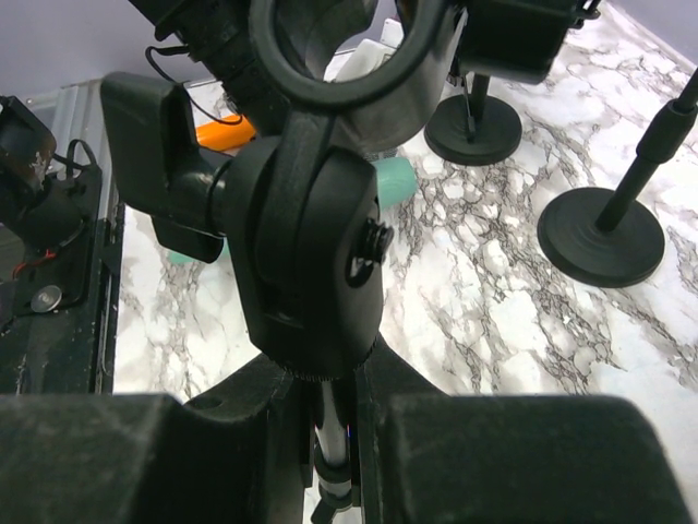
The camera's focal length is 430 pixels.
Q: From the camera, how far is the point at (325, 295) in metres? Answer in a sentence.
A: Relative to the camera, the point at (325, 295) sits at a depth of 0.067 metres.
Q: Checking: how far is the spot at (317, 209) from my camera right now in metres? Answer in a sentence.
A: Seen from the camera, the spot at (317, 209) lies at a depth of 0.062 metres.
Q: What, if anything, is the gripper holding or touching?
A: The gripper is holding a black device with a ring at its top and a metallic shaft below.
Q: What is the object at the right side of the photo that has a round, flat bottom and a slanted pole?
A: It is a black stand with a round base.
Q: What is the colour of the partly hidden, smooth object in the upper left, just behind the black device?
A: Bright orange
